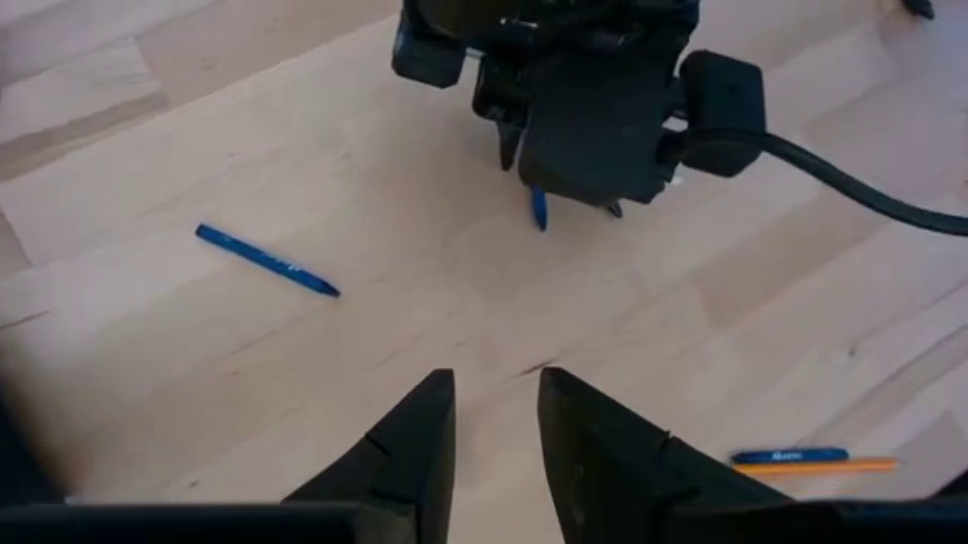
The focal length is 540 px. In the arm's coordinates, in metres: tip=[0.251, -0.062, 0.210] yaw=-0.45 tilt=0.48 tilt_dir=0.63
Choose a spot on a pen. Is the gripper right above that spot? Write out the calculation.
Pen: at (216, 238)
Spot straight below the gripper: (377, 359)
Gap right in the image ≈ -0.093 m
Gap up in the image ≈ 0.071 m
Image right, in the arm's axes = (cos(yaw), sin(yaw)) = (cos(-0.45), sin(-0.45)) = (0.900, -0.435)
Image up, in the arm's axes = (-sin(yaw), cos(yaw)) = (0.435, 0.900)
Move = gap right × image right + gap up × image up = -0.093 × (0.900, -0.435) + 0.071 × (0.435, 0.900) = (-0.053, 0.104) m
Target = tip + move = (0.251, -0.062) + (-0.053, 0.104) = (0.198, 0.042) m
Length of the move = √((-0.053)² + 0.104²) = 0.117 m
Lined up (within 0.02 m)? 0.117 ≥ 0.02, so no
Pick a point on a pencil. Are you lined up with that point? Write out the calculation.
Pencil: at (861, 465)
Spot straight below the gripper: (377, 359)
Gap right in the image ≈ 0.341 m
Gap up in the image ≈ -0.080 m
Image right, in the arm's axes = (cos(yaw), sin(yaw)) = (cos(-0.45), sin(-0.45)) = (0.900, -0.435)
Image up, in the arm's axes = (-sin(yaw), cos(yaw)) = (0.435, 0.900)
Move = gap right × image right + gap up × image up = 0.341 × (0.900, -0.435) + (-0.080) × (0.435, 0.900) = (0.272, -0.220) m
Target = tip + move = (0.251, -0.062) + (0.272, -0.220) = (0.523, -0.282) m
Length of the move = √(0.272² + (-0.220)²) = 0.350 m
Lined up (within 0.02 m)? 0.350 ≥ 0.02, so no
